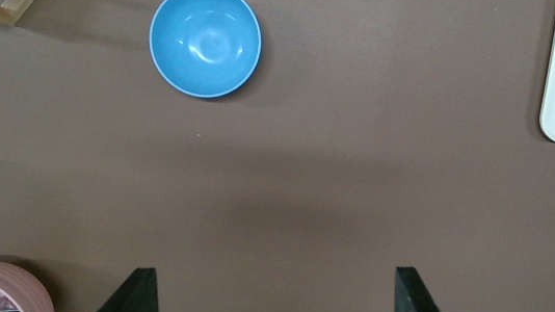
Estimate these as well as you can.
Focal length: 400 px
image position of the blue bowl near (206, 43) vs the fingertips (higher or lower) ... higher
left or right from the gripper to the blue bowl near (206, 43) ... left
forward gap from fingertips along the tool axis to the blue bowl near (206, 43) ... 37 cm
